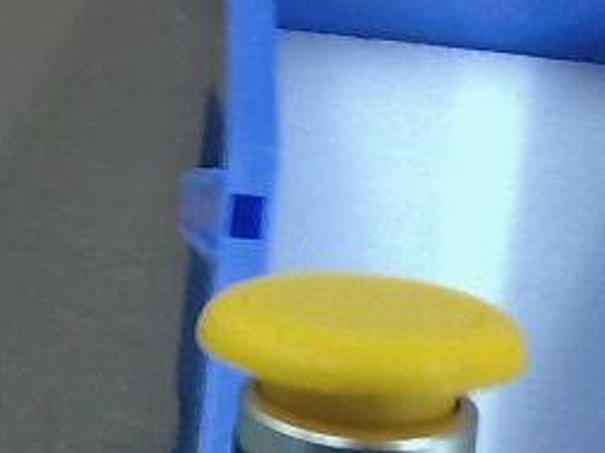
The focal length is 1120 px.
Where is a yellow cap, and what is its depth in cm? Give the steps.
Position in the image: (346, 353)
Endpoints: (210, 353), (524, 353)
Span in pixels = 524 - 210 = 314 px
Actual span ≈ 4.0 cm
Distance from the camera = focal length × actual span / span in pixels = 1120 × 4.0 / 314 = 14.3 cm
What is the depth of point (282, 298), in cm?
15.0
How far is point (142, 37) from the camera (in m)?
0.39
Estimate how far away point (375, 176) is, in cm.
37.3
